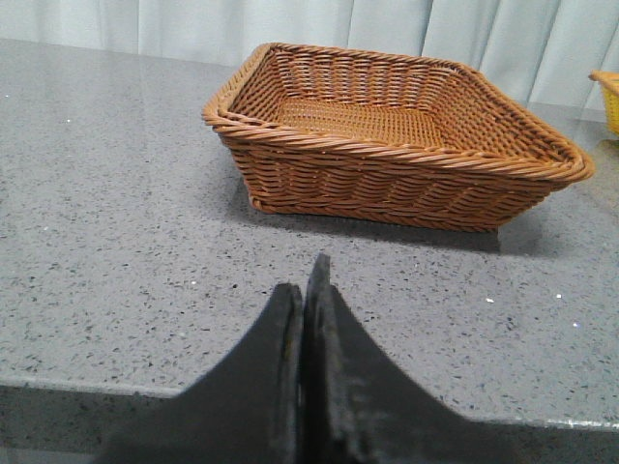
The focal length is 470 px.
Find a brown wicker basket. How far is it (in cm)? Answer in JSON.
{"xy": [387, 164], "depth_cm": 27.2}
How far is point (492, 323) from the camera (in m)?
0.243
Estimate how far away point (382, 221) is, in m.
0.324
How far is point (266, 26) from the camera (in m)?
0.731
